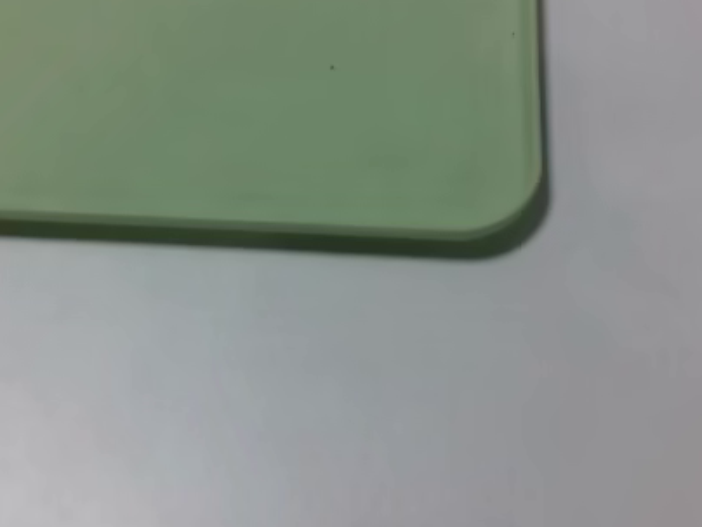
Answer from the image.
the tray @ (228, 30) distance from viewpoint (meters) = 0.457
Euclidean distance pixel (456, 390) to the tray @ (228, 30) (meters) = 0.190
lens-to-pixel (688, 400) distance (meters) = 0.375
